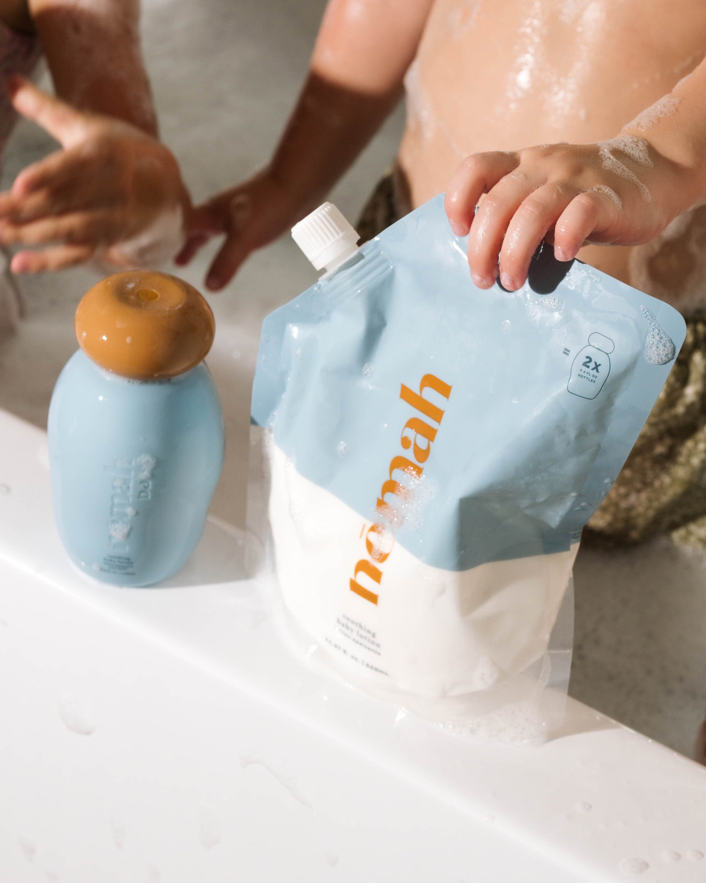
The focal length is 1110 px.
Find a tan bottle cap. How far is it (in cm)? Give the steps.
Position in the image: (145, 325)
Opposite edges: (76, 318), (213, 332)
Size in pixels = √((213 − 76)² + (332 − 318)²) = 138 px
True size ≈ 6.1 cm
Distance from the camera = focal length × true size / size in pixels = 1110 × 6.1 / 138 = 49.1 cm
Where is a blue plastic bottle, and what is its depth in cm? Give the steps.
Position in the image: (136, 430)
Opposite edges: (125, 584), (146, 274)
Size in pixels = √((146 − 125)² + (584 − 274)²) = 311 px
True size ≈ 14.2 cm
Distance from the camera = focal length × true size / size in pixels = 1110 × 14.2 / 311 = 50.7 cm
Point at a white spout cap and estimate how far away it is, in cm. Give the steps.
Position in the image: (326, 237)
Opposite edges: (309, 215), (342, 262)
Size in pixels = √((342 − 309)² + (262 − 215)²) = 57 px
True size ≈ 2.7 cm
Distance from the camera = focal length × true size / size in pixels = 1110 × 2.7 / 57 = 52.6 cm
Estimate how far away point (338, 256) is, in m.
0.513
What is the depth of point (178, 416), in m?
0.507
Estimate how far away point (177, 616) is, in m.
0.556
